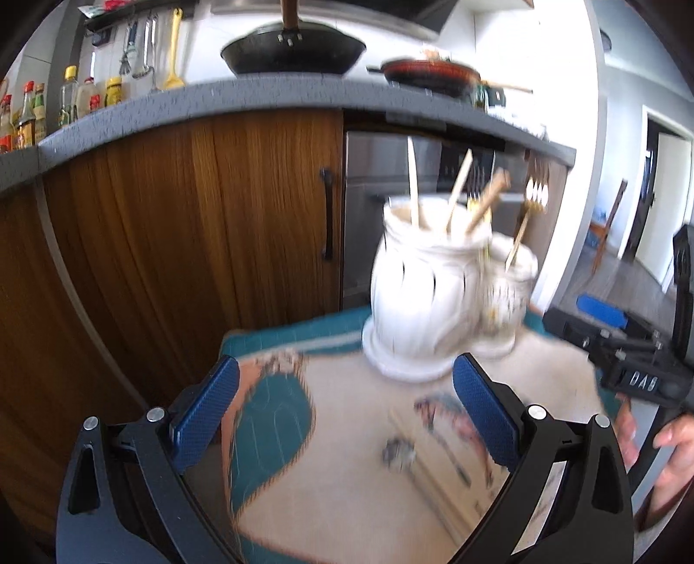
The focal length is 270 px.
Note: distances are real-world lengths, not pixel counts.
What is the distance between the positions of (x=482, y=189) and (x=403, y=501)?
621mm

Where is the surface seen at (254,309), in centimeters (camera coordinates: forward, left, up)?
(43.4, 15.0, -4.2)

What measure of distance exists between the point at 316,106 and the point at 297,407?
35.6 cm

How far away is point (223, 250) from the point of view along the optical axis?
360 millimetres

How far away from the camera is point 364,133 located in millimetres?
364

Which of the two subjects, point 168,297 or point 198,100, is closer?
point 198,100

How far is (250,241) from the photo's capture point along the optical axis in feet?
1.222

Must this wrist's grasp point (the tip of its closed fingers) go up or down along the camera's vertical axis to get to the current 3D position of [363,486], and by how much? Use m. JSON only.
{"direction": "down", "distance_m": 0.117}

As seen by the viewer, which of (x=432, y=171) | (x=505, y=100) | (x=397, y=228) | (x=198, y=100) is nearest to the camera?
(x=397, y=228)

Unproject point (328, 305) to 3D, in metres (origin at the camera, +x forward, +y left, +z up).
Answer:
(0.505, 0.027, -0.040)

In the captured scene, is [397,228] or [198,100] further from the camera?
[198,100]

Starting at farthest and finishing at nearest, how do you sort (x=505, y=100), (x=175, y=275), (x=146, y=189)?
(x=505, y=100) > (x=175, y=275) > (x=146, y=189)

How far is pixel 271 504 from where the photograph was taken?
5.47 inches

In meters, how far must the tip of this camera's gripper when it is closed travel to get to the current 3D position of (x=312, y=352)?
0.145

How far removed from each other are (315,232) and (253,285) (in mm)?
131

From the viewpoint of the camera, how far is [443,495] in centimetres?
14.6

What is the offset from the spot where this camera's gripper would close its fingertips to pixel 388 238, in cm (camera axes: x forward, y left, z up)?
(6.1, -3.3, 6.9)

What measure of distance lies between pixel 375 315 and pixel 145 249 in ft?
1.062

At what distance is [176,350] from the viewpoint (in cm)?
39.8

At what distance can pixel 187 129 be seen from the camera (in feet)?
0.822

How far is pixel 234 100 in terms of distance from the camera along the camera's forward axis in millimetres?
239

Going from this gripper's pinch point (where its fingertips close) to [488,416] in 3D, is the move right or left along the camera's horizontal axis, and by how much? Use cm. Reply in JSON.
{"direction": "right", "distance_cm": 5.0}

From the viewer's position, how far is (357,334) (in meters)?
0.295

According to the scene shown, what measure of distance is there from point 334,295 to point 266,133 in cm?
30.6

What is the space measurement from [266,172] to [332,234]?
148 millimetres

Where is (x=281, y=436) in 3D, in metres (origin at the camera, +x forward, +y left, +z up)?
(0.189, 0.051, -0.124)

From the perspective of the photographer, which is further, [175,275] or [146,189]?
[175,275]
